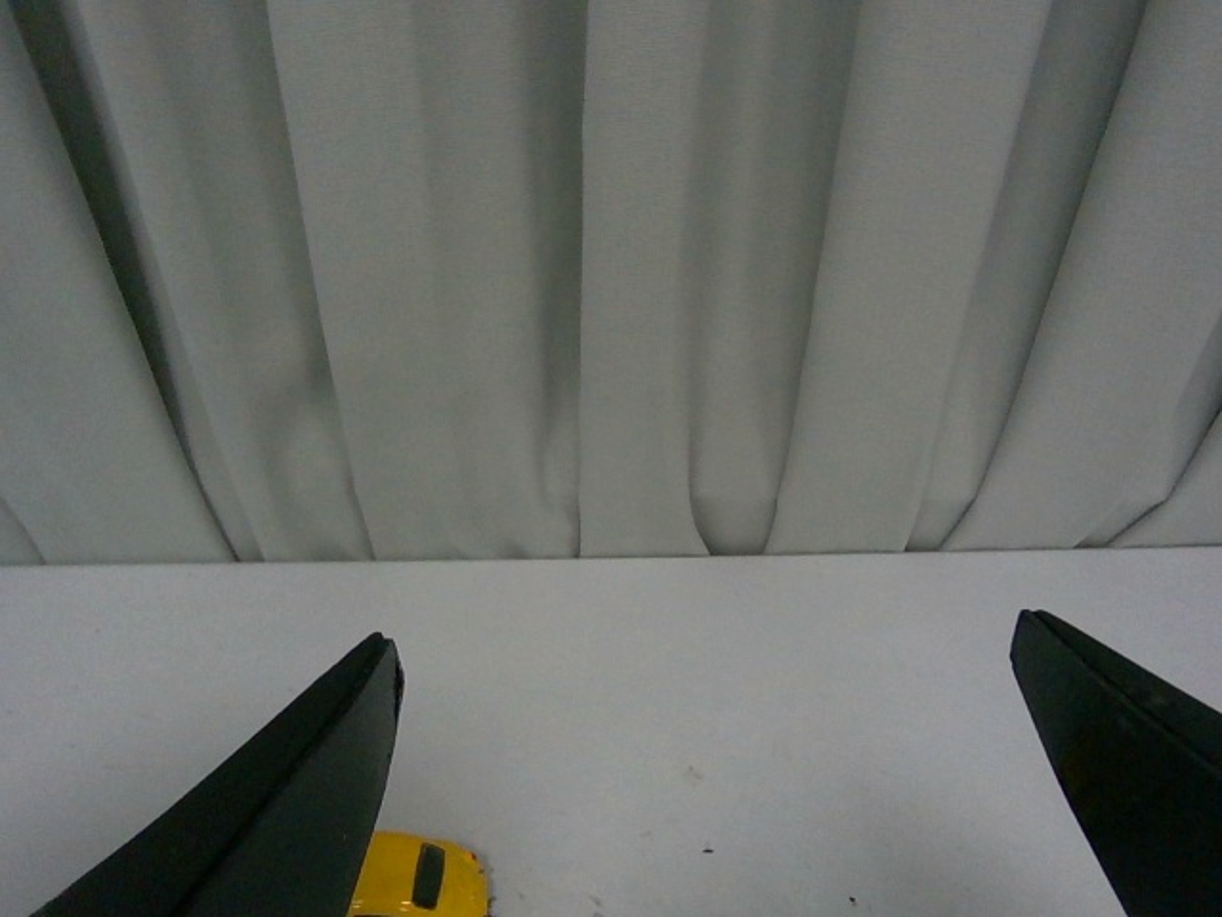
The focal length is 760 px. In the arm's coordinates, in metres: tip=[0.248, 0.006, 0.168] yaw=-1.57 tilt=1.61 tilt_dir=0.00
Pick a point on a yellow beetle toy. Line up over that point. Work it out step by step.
Yellow beetle toy: at (424, 881)
Going straight down, the gripper lands: below the image
Gap right in the image ≈ -0.087 m
Gap up in the image ≈ 0.114 m
Image right, in the arm's axes = (cos(yaw), sin(yaw)) = (cos(-1.57), sin(-1.57)) = (0.001, -1.000)
Image up, in the arm's axes = (-sin(yaw), cos(yaw)) = (1.000, 0.001)
Move = gap right × image right + gap up × image up = -0.087 × (0.001, -1.000) + 0.114 × (1.000, 0.001) = (0.114, 0.087) m
New position = tip + move = (0.248, 0.006) + (0.114, 0.087) = (0.362, 0.093) m
Length of the move = √(0.114² + 0.087²) = 0.143 m
Lined up already (within 0.02 m)? 0.143 ≥ 0.02, so no
